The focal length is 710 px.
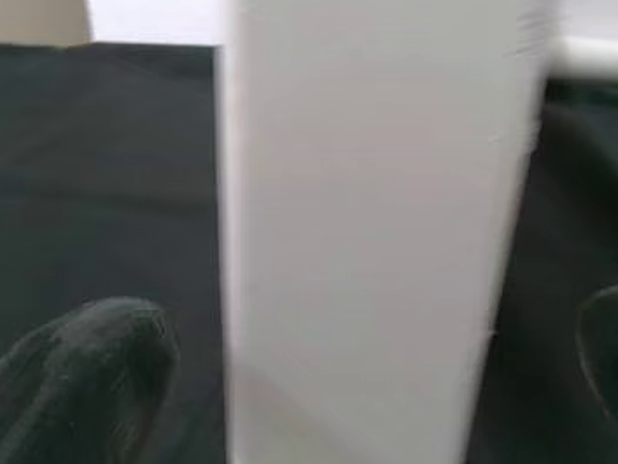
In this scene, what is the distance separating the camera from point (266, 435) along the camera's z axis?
3.84 inches

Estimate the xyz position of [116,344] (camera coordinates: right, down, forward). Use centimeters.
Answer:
(-2.3, 1.3, 8.4)

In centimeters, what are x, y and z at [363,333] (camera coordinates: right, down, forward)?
(0.7, 1.2, 8.5)

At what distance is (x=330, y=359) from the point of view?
0.290 feet

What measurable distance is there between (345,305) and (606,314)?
0.132 ft

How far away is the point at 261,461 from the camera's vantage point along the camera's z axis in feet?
0.332

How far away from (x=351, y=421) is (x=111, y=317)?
34 millimetres

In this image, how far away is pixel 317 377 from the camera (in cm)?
9.0

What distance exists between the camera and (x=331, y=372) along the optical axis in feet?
0.294

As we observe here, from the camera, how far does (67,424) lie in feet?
0.224

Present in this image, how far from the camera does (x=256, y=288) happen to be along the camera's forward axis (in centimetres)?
8.2

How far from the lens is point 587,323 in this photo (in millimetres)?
104

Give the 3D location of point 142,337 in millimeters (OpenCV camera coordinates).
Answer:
(-22, 14, 92)

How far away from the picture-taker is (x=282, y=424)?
9.6 cm
